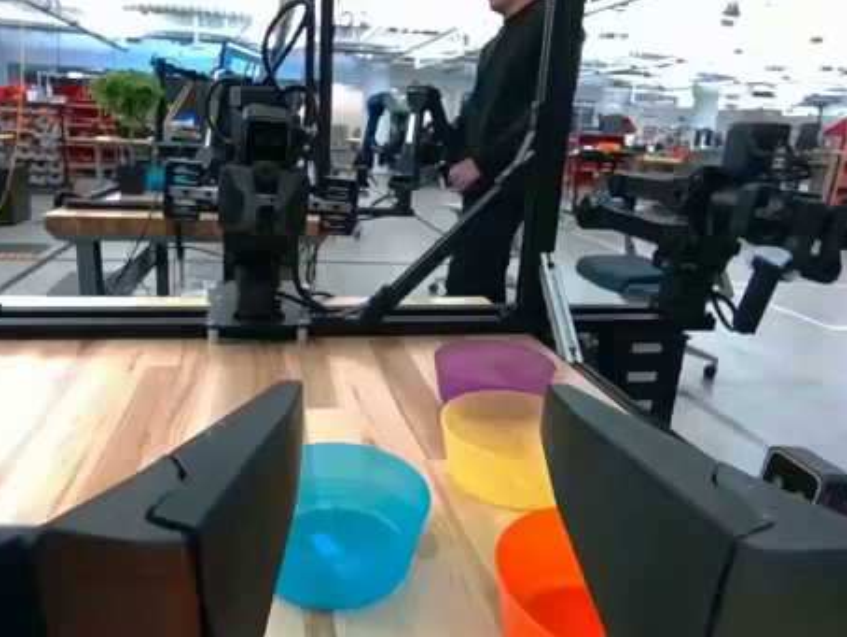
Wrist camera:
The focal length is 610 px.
The blue bowl at <347, 516> sits 32 centimetres from the gripper's fingertips.
